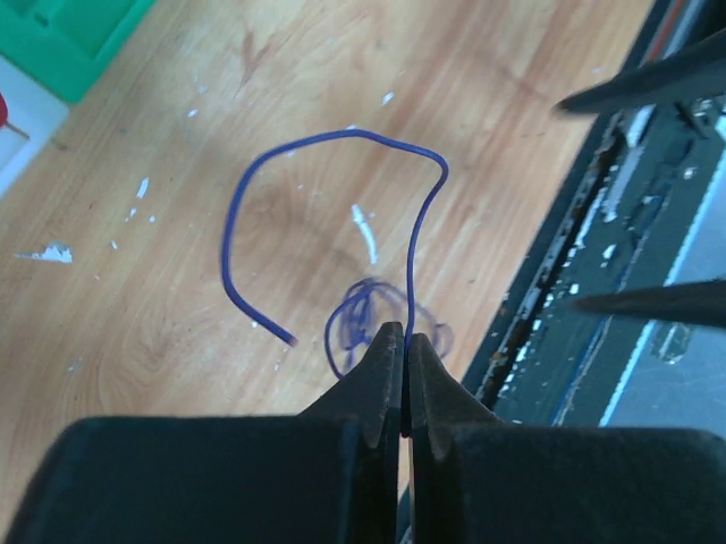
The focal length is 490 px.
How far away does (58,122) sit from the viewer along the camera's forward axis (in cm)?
17.2

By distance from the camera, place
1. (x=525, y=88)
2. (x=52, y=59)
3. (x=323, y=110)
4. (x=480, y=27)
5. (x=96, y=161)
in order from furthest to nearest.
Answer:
(x=525, y=88) → (x=480, y=27) → (x=323, y=110) → (x=96, y=161) → (x=52, y=59)

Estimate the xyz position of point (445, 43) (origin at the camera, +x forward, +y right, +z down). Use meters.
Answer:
(0.265, 0.045, -0.125)

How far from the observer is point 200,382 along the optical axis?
0.782ft

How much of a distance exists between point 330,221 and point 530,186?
0.140m

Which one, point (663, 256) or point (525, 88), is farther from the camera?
point (663, 256)

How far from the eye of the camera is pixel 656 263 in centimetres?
38.2

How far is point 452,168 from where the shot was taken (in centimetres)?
28.1

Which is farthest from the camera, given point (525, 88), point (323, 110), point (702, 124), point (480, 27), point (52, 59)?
point (702, 124)

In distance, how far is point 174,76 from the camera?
21.2 centimetres

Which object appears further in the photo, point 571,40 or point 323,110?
point 571,40

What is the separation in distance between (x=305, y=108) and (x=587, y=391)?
296mm

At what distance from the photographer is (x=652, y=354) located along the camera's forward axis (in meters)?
0.402

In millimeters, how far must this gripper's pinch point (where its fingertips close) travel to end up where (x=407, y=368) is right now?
40

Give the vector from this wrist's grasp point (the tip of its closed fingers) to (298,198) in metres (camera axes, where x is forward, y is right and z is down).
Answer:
(0.096, -0.044, -0.056)

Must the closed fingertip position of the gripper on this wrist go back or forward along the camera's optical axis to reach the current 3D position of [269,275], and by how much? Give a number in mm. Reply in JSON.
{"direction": "forward", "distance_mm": 96}

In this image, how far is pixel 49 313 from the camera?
207 millimetres

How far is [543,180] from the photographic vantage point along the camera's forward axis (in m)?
0.315

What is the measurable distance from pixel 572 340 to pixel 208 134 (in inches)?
11.17

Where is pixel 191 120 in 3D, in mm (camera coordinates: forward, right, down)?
(218, -73, -65)

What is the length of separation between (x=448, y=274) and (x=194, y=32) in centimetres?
17.9

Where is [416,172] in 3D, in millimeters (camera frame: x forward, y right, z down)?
(272, 30, -55)

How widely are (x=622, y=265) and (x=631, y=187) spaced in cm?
6.1

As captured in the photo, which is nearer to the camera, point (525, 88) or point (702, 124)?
point (525, 88)

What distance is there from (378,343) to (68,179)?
152 mm

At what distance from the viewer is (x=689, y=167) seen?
381mm

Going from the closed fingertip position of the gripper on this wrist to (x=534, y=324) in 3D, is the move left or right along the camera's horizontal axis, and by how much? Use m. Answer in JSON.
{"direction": "right", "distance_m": 0.109}
